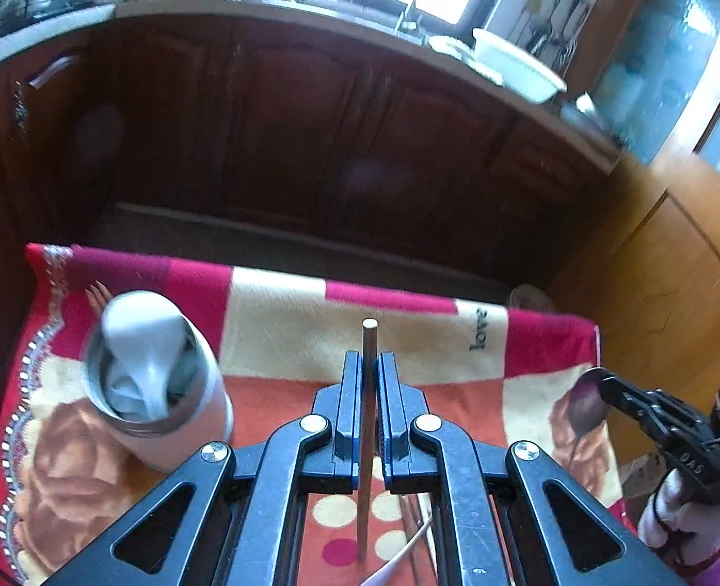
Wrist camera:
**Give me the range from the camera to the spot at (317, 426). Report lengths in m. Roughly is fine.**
0.08m

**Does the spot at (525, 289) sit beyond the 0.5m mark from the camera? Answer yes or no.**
yes

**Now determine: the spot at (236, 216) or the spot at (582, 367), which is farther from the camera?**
the spot at (236, 216)

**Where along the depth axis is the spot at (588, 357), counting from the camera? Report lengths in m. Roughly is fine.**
0.44m

